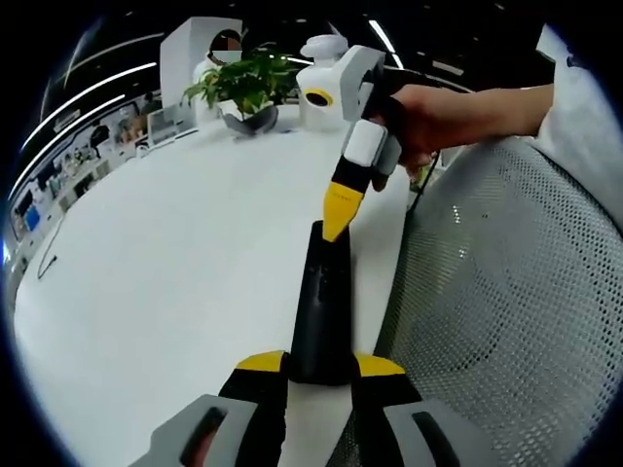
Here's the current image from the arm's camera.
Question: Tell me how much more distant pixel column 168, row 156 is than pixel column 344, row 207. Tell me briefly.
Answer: Around 31.3 cm, I think.

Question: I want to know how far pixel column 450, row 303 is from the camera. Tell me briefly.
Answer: About 12.9 cm from the camera.

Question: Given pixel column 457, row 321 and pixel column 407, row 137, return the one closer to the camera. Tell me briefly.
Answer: Pixel column 457, row 321 is nearer the lens.

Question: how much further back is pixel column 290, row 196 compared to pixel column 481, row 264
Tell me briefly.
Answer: By about 15.1 cm.

